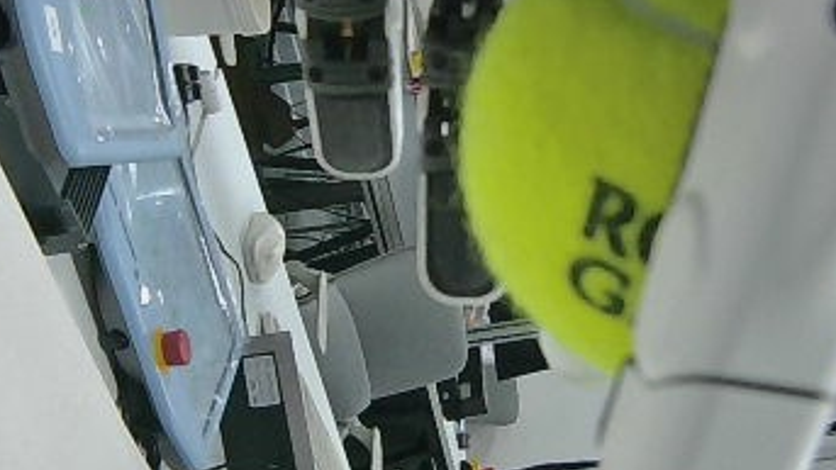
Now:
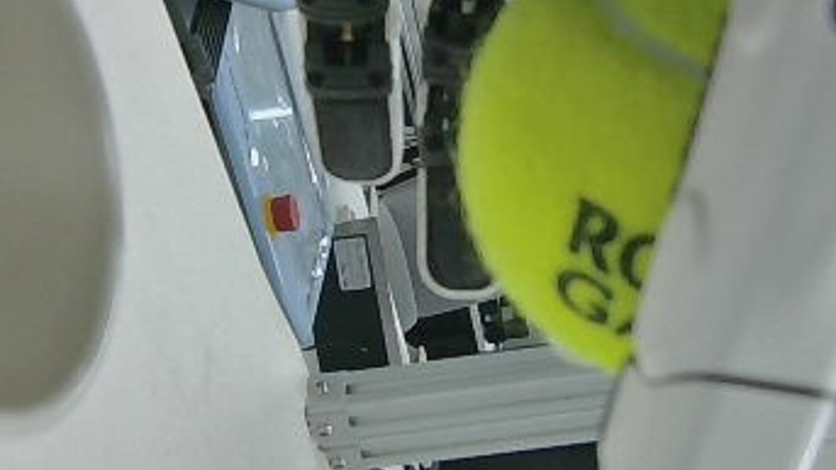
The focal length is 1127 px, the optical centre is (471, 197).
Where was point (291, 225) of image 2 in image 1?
[182, 360]
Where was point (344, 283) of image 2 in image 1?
[254, 400]
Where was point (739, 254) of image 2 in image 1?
moved
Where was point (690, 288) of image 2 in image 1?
moved
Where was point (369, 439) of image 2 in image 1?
out of view
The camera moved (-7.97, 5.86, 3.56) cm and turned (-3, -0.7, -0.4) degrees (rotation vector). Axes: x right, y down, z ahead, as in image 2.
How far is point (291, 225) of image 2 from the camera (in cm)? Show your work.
In image 1: (182, 360)
Lens distortion: small
With the camera's turn undone = (182, 360) rotated by (3, 0.7, 0.4) degrees = (197, 298)
Parallax in x = 197 - 291 = -94 px
Pixels from centre = 197 - 471 = -274 px
Depth = (focal length · move right - pixels from centre · move ahead) / parallax = (1127 · (-7.97) - (-274) · 3.56) / (-94) = (-8982.19 - (-975.44)) / (-94) = -8006.75 / (-94) = 85.2 cm
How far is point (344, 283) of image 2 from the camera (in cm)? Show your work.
In image 1: (254, 400)
Lens distortion: small
With the camera's turn undone = (254, 400) rotated by (3, 0.7, 0.4) degrees = (269, 338)
Parallax in x = 269 - 344 = -75 px
Pixels from centre = 269 - 471 = -202 px
Depth = (focal length · move right - pixels from centre · move ahead) / parallax = (1127 · (-7.97) - (-202) · 3.56) / (-75) = (-8982.19 - (-719.12)) / (-75) = -8263.07 / (-75) = 110.2 cm
